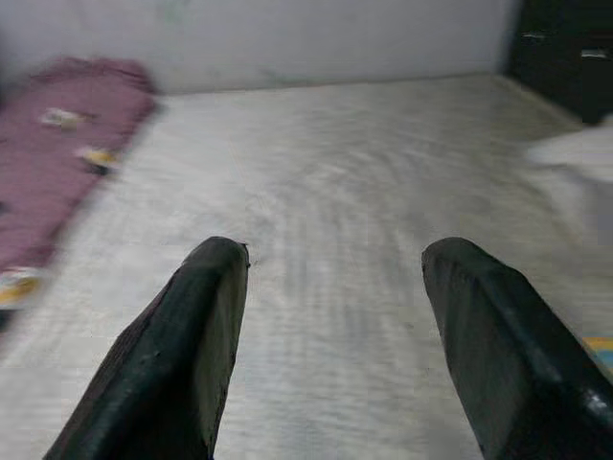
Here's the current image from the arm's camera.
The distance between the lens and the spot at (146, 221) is 78.0 centimetres.
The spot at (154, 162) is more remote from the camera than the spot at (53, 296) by 34.6 centimetres.
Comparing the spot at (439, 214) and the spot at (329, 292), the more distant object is the spot at (439, 214).
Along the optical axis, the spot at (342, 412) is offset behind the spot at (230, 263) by 36.6 centimetres.
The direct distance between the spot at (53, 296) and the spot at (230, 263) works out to 68.6 centimetres.
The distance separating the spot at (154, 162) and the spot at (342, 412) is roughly 77.6 centimetres.
